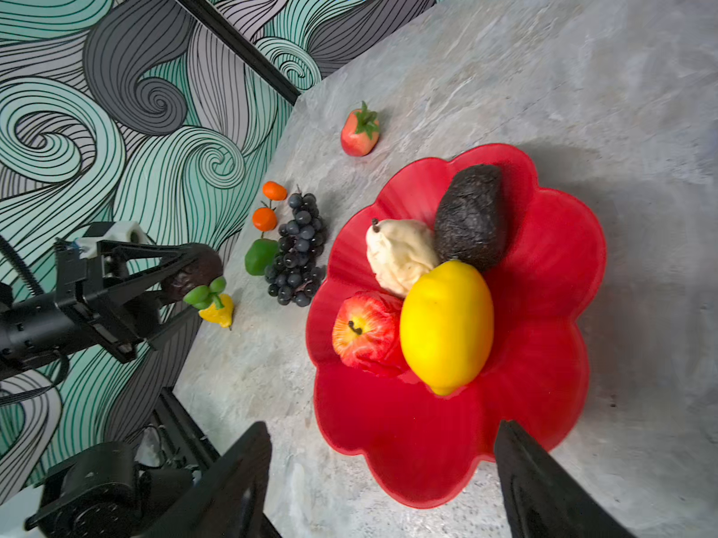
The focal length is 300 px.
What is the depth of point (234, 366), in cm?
47.4
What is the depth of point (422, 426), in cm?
22.7
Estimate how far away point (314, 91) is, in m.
0.73
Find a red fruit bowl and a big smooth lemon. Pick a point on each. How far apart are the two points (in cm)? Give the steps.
Red fruit bowl: at (424, 438), depth ≈ 21.7 cm
Big smooth lemon: at (448, 314), depth ≈ 20.2 cm
Gap in the image plane ≈ 8.6 cm
Depth gap = 21.7 − 20.2 = 1.5 cm
Straight-line distance = √(gap in the image plane² + depth gap²) = √(8.6² + 1.5²) = 8.7 cm
